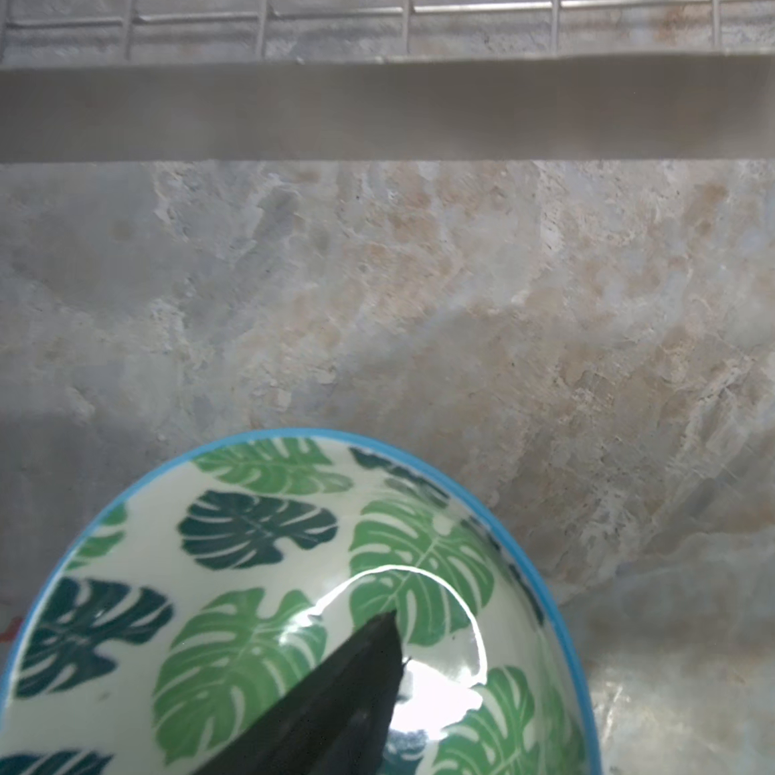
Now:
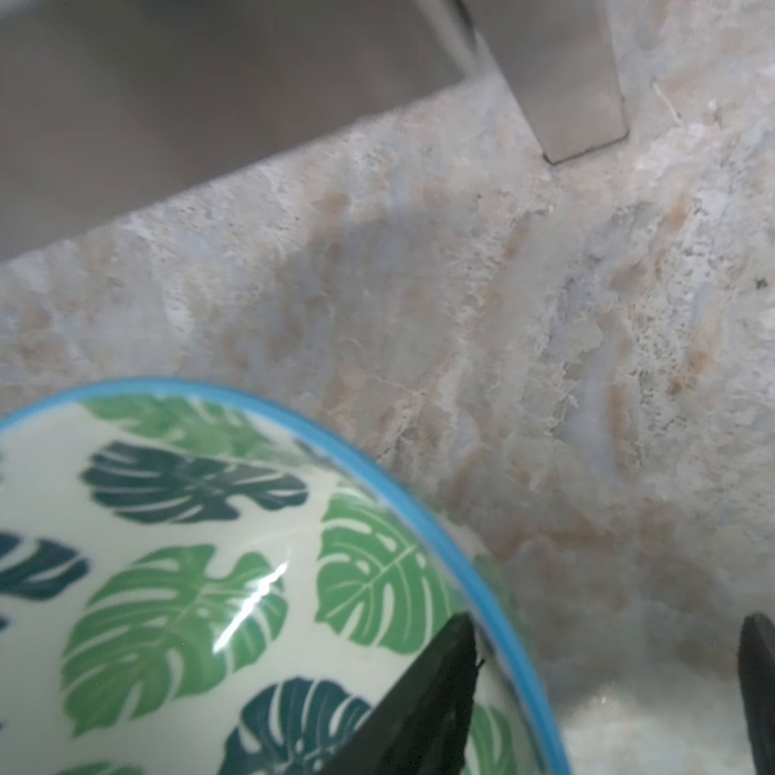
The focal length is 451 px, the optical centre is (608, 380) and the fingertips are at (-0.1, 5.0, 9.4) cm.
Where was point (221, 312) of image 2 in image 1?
[590, 244]
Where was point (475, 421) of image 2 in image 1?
out of view
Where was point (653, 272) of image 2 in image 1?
out of view
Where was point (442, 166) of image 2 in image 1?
out of view
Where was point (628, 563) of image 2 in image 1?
out of view
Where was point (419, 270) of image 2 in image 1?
[773, 264]
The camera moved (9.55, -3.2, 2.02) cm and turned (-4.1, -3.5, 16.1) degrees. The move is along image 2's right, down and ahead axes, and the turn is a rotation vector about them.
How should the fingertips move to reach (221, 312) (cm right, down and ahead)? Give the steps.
Match in image 1: (590, 244)
Lens distortion: small
With the camera's turn undone = (590, 244) rotated by (4.1, 3.5, -16.1) degrees = (575, 216)
Shift in x = 575 - 221 = 354 px
Pixels from centre = 575 - 608 = -33 px
Depth = (focal length × move right - pixels from centre × move ahead) / shift = (451 × 9.55 - (-33) × 2.02) / 354 = (4307.05 - (-66.66)) / 354 = 4373.71 / 354 = 12.4 cm
Right of the camera = (x - centre x) × depth / focal length = (221 - 608) × 12.4 / 451 = -10.6 cm
Down from the camera = (y - centre y) × depth / focal length = (312 - 380) × 12.4 / 451 = -1.9 cm
Offset = (right, down, depth) - fingertips = (-10.6, -1.9, 12.4) - (-0.1, 5.0, 9.4) = (-10.5, -6.9, 3.0) cm
Between the fingers? no
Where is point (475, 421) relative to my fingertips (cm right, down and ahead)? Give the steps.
Match in image 1: out of view, so can't triangulate
Estimated depth ≈ 11.2 cm
Right of the camera = (x - centre x) × depth / focal length = (475 - 608) × 11.2 / 451 = -3.3 cm
Down from the camera = (y - centre y) × depth / focal length = (421 - 380) × 11.2 / 451 = 1.0 cm
Offset = (right, down, depth) - fingertips = (-3.3, 1.0, 11.2) - (-0.1, 5.0, 9.4) = (-3.2, -4.0, 1.8) cm
Between the fingers? no
